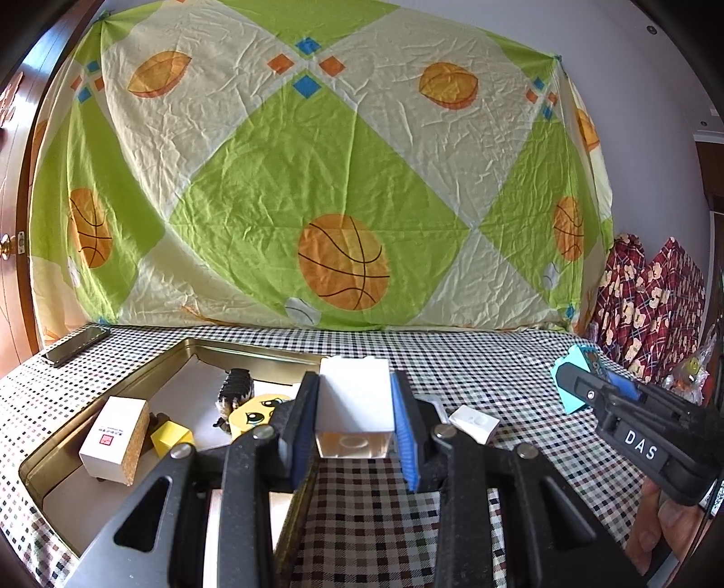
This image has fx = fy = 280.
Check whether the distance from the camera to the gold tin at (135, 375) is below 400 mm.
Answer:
yep
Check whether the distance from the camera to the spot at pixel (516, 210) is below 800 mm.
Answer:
yep
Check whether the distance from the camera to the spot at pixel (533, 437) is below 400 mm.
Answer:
yep
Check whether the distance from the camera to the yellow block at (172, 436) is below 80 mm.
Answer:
nope
